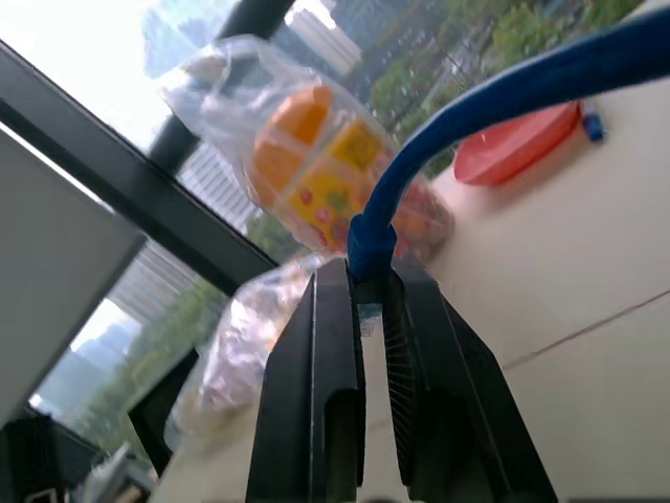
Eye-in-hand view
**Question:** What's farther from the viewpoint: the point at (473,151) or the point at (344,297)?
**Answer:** point at (473,151)

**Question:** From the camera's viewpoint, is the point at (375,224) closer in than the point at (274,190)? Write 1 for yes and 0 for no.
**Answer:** 1

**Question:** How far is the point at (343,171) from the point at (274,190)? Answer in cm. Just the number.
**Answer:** 6.6

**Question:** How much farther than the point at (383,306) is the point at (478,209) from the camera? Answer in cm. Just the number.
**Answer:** 31.1

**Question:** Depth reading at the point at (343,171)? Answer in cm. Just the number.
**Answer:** 38.3

